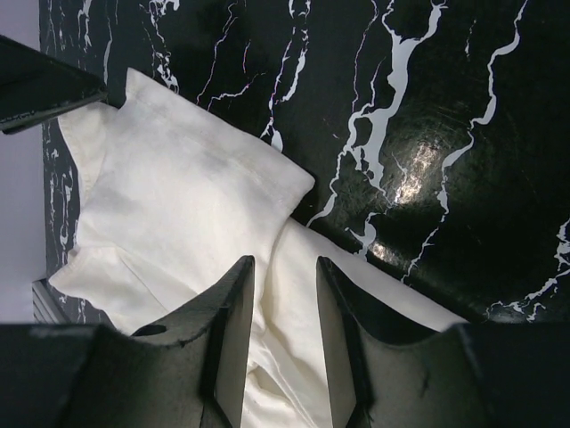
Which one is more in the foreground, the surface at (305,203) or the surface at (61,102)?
The surface at (305,203).
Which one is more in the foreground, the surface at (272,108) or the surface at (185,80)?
The surface at (272,108).
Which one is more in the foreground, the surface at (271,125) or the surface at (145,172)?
The surface at (271,125).
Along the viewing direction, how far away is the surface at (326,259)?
13.7 cm.
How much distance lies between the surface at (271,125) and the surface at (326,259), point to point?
9.1 cm.
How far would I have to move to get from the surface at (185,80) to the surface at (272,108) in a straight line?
7.9 cm.
